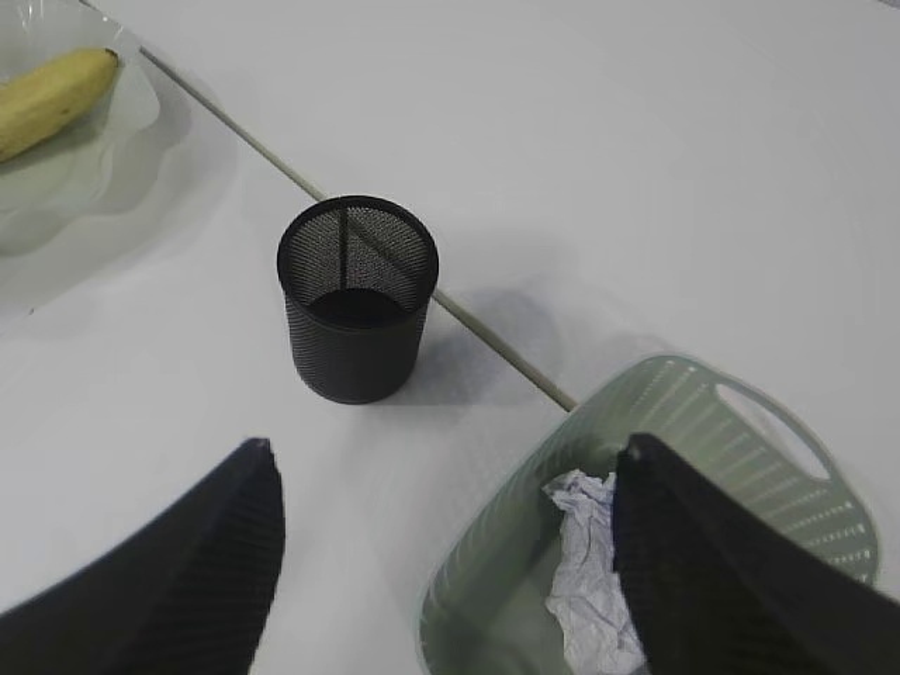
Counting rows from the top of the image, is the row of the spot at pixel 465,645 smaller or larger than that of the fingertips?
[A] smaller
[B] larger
B
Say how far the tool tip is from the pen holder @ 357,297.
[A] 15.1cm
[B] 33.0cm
B
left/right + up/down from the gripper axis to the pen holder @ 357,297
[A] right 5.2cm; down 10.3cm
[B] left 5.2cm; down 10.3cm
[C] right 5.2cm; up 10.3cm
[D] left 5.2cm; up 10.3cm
B
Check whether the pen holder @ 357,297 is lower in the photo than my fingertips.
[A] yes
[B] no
B
